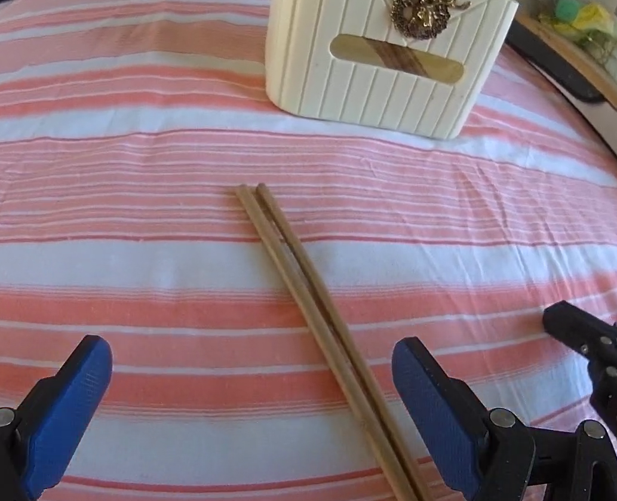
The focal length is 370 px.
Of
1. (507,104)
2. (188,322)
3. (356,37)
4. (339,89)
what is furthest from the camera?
(507,104)

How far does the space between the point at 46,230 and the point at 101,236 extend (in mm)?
32

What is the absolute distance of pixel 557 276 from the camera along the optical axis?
214 mm

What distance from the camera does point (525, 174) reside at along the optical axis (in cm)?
27.5

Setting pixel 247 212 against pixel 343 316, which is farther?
pixel 247 212

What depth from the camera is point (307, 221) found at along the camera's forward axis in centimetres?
18.8

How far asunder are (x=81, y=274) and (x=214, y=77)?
0.182m

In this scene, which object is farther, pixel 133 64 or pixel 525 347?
pixel 133 64

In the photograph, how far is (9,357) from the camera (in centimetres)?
11.0

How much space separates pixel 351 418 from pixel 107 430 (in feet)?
0.306

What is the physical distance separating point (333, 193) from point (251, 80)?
125 mm

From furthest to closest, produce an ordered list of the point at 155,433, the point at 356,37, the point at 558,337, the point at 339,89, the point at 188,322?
the point at 339,89 → the point at 356,37 → the point at 558,337 → the point at 188,322 → the point at 155,433

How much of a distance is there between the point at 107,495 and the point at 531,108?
1.674 ft

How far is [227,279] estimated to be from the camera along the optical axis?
159 millimetres

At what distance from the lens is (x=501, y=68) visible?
433 mm

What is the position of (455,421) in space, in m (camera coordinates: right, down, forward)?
(0.036, 0.040, 0.076)

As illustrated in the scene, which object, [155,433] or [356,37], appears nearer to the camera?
[155,433]

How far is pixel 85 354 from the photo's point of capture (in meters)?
0.089

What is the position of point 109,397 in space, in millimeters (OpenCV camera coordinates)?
(-73, 57, 116)

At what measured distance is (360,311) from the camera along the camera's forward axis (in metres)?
0.164

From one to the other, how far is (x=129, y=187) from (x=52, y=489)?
0.491 ft

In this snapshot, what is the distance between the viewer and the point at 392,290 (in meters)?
0.175

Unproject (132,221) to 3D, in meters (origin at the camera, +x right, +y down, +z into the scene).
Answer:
(-0.084, -0.014, 0.164)
